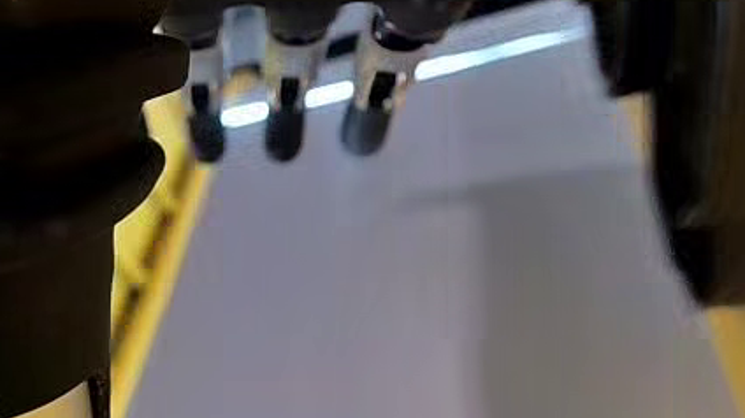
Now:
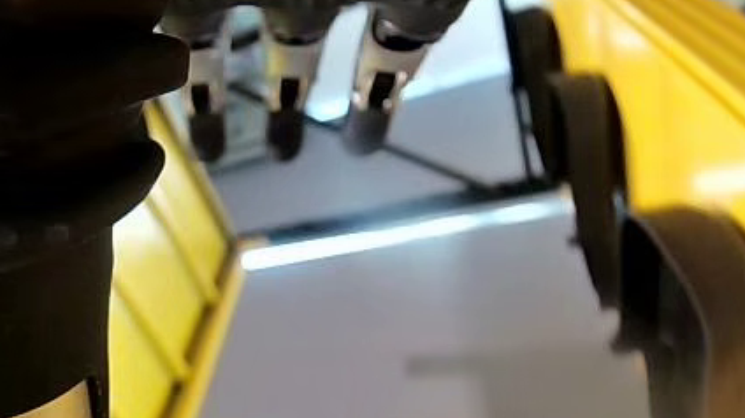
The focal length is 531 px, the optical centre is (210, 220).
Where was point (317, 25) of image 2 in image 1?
on the gripper
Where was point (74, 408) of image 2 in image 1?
on the gripper
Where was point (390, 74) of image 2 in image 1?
on the gripper
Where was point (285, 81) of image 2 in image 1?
on the gripper
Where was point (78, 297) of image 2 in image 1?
on the gripper
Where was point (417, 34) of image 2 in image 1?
on the gripper
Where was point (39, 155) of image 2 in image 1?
on the gripper
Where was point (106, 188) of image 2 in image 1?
on the gripper
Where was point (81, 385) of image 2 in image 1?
on the gripper
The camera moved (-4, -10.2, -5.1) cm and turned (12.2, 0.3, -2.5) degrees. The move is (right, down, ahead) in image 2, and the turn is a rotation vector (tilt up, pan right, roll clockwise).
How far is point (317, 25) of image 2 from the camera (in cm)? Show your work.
Match in image 1: it moves with the camera, so can't triangulate
Depth by eye ≈ 12.9 cm
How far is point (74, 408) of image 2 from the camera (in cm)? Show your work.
Match in image 1: it moves with the camera, so can't triangulate
Depth by eye ≈ 7.6 cm
